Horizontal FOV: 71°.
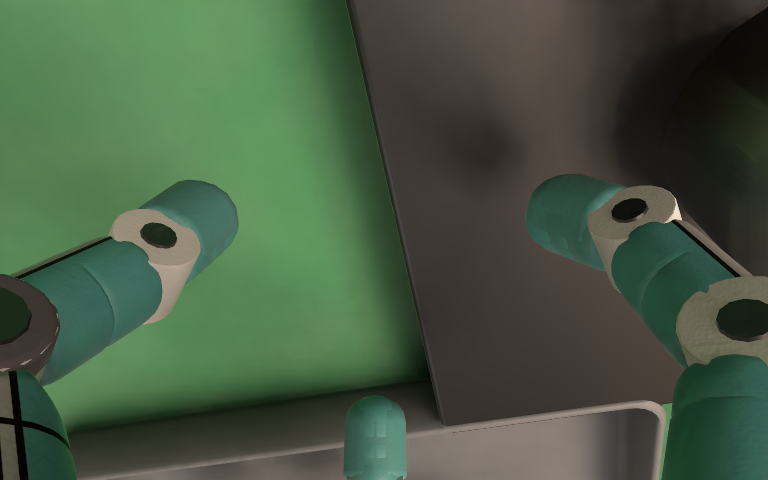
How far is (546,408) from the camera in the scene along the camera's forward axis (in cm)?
16.8

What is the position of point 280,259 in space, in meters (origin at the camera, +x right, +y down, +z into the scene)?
(-0.032, 0.006, 0.166)

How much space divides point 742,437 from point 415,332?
0.133m

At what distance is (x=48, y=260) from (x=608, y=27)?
0.105m

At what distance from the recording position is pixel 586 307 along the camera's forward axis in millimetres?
146

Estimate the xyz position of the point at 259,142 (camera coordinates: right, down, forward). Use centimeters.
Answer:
(-3.3, -2.6, 14.5)

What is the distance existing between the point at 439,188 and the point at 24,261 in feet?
0.428

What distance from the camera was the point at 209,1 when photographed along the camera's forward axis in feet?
0.412

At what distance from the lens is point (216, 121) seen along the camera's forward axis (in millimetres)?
142

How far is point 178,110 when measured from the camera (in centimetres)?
14.0

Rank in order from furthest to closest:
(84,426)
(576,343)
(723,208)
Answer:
(84,426) > (576,343) > (723,208)

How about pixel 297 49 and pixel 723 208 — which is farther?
pixel 297 49

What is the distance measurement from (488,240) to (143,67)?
0.313 ft

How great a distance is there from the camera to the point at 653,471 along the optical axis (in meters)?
0.185

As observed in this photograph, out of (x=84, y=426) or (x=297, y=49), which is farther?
(x=84, y=426)

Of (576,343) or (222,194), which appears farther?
(576,343)

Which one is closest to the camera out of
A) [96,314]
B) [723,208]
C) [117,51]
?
[96,314]

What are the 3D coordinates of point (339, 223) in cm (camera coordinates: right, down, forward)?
(-1.3, -0.5, 15.9)

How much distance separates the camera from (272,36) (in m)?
0.130

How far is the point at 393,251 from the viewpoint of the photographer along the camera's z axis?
16.4 centimetres

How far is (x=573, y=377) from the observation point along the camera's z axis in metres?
0.160

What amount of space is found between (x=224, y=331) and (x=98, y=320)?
0.373 feet

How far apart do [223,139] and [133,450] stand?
0.120m
